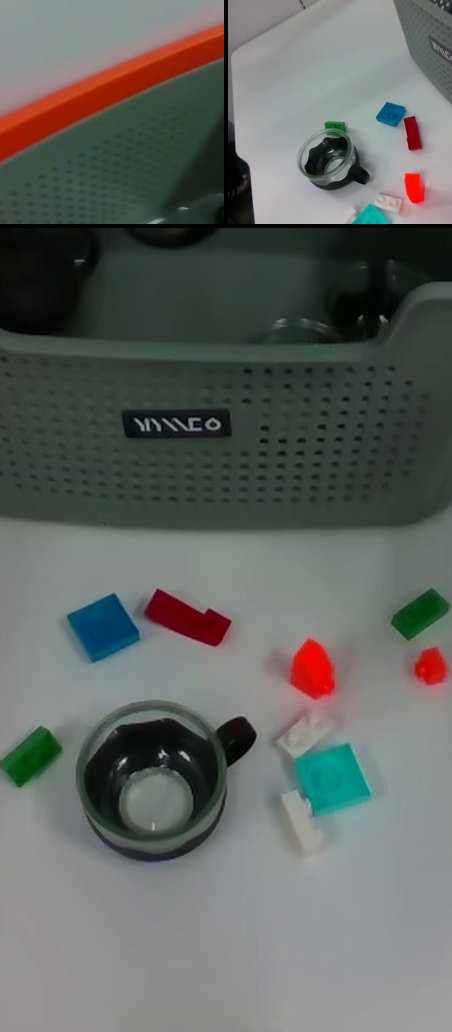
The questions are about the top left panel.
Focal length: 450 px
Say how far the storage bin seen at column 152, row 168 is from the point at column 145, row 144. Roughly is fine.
4 cm

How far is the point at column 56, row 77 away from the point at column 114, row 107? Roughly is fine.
4 cm

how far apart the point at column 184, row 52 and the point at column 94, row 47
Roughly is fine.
6 cm

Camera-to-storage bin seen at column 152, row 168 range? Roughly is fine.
36 cm

